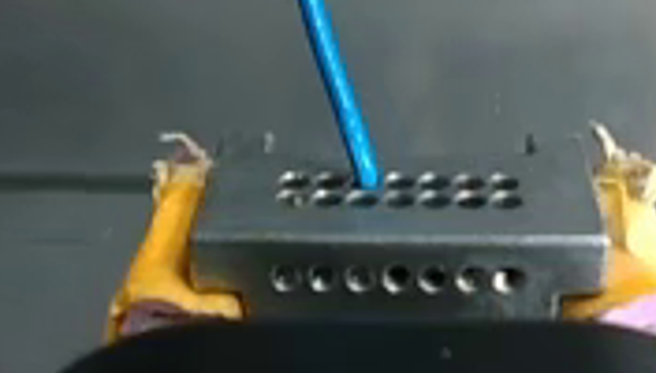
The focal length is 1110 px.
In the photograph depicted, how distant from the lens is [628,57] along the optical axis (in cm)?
22.0

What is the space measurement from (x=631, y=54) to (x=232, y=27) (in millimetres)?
86

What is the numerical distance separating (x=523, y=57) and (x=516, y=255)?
121 mm

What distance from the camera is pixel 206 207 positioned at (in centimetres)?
12.1

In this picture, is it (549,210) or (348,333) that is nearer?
(348,333)

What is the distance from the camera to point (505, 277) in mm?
116

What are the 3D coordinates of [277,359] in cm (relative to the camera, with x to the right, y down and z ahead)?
(-0.4, 1.3, 8.6)

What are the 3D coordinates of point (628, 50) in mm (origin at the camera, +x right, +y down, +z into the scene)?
(60, -27, 220)

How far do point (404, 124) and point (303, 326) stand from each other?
15.2 cm

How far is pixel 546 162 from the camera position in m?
0.12

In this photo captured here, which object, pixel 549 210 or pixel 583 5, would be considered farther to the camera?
pixel 583 5

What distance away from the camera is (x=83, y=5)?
256mm

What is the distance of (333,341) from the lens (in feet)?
0.28

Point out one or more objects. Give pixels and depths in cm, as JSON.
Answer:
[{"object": "dark multi-hole connector", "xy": [393, 225], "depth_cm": 11.5}]

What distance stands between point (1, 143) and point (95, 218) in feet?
0.10

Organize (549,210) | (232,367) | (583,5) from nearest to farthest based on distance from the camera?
(232,367) → (549,210) → (583,5)

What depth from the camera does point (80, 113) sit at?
0.863 feet

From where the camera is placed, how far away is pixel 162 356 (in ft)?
0.28
